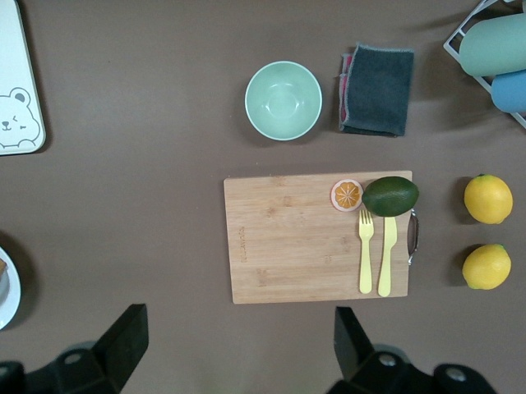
Is the fingertip distance to the cutting board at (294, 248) shorter than 0.2 metres? True or false?
Answer:
false
In gripper-forward terms, how far away is the orange slice from the tips, in metres?
Answer:
approximately 0.392 metres
How does the arm need to move the fingertips, in the gripper frame, to reach the green fruit, in metres?
Answer:
right by 0.210 metres, up by 0.024 metres and forward by 0.337 metres
